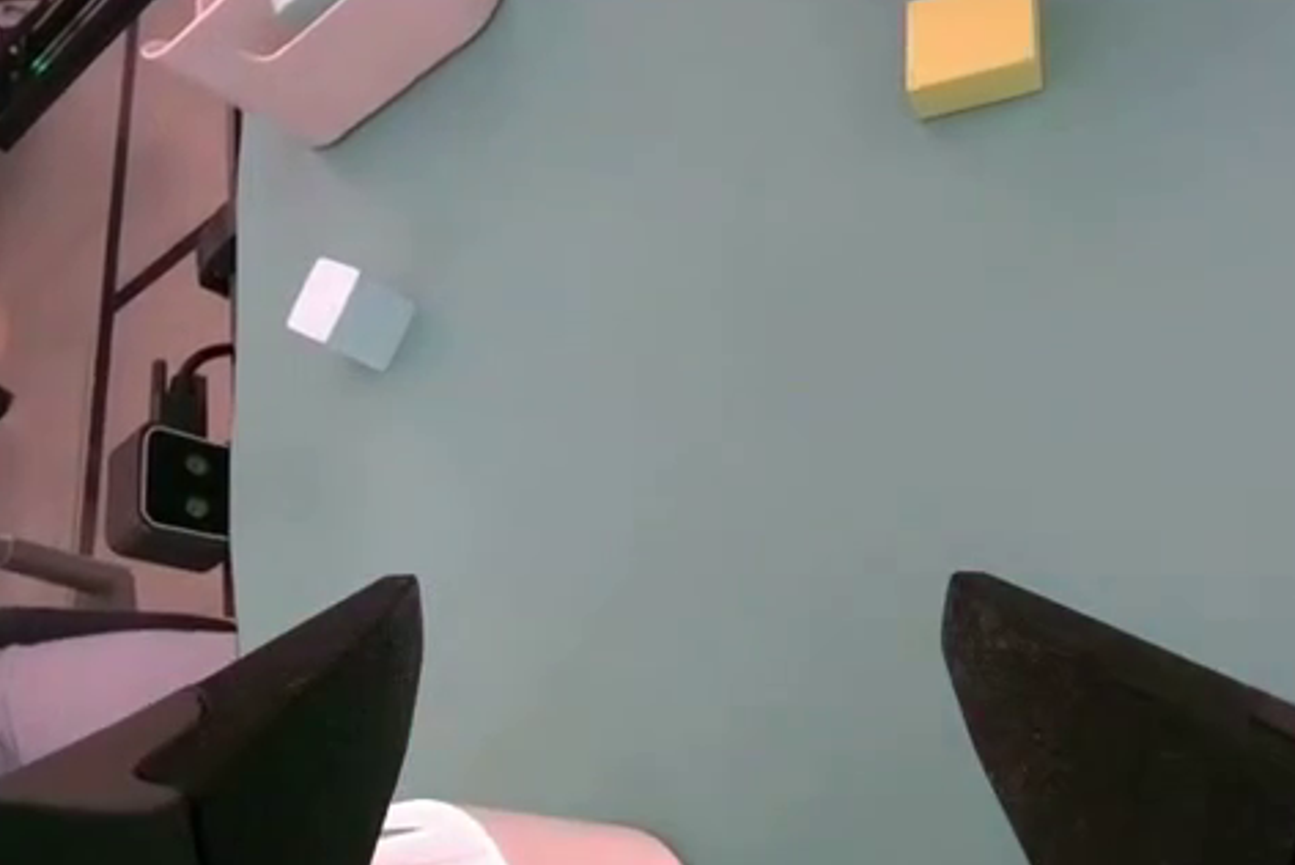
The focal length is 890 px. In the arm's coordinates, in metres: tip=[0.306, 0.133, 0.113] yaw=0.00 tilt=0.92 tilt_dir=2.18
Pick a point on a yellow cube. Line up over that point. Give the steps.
Yellow cube: pixel (978, 17)
Where the gripper would land: (954, 685)
Gap right in the picture ≈ 0.031 m
Gap up in the picture ≈ 0.161 m
Picture right, in the arm's axes = (cos(yaw), sin(yaw)) = (cos(0.00), sin(0.00)) = (1.000, 0.000)
Picture up, in the arm's axes = (-sin(yaw), cos(yaw)) = (0.000, 1.000)
Move = gap right × picture right + gap up × picture up = 0.031 × (1.000, 0.000) + 0.161 × (0.000, 1.000) = (0.031, 0.161) m
Target = tip + move = (0.306, 0.133) + (0.031, 0.161) = (0.337, 0.294) m
Distance to move = √(0.031² + 0.161²) = 0.164 m
Already lined up (within 0.02 m)? 0.164 ≥ 0.02, so no
